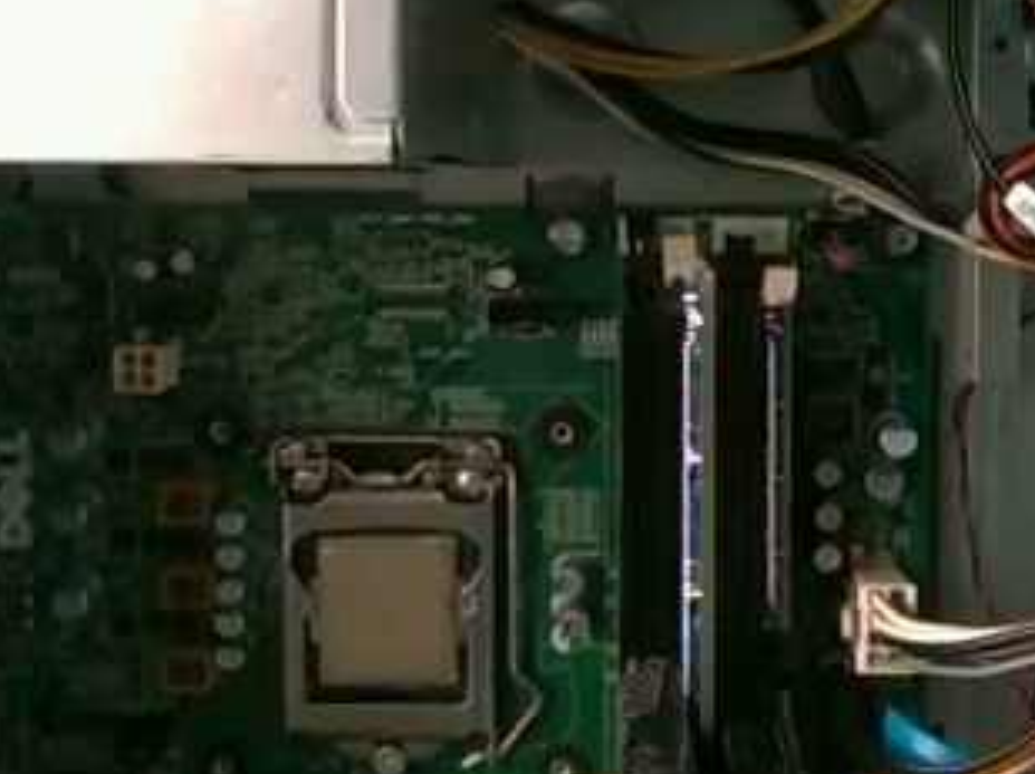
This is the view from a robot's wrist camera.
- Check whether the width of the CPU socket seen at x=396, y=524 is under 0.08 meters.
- Yes.
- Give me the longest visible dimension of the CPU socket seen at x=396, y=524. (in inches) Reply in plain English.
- At its longest, the CPU socket seen at x=396, y=524 measures roughly 2.6 inches.
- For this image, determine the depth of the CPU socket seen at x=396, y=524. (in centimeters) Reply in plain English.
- The camera is separated from the CPU socket seen at x=396, y=524 by 28.6 centimeters.
